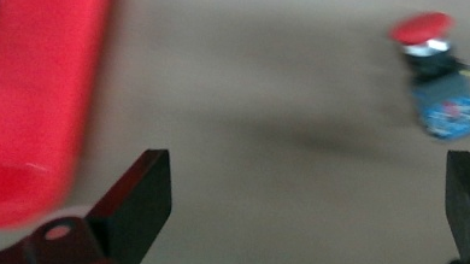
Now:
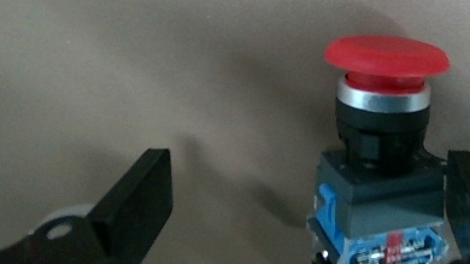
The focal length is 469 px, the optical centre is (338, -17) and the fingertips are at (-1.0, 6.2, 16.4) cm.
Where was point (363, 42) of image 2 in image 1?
[408, 23]
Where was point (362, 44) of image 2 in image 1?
[407, 24]
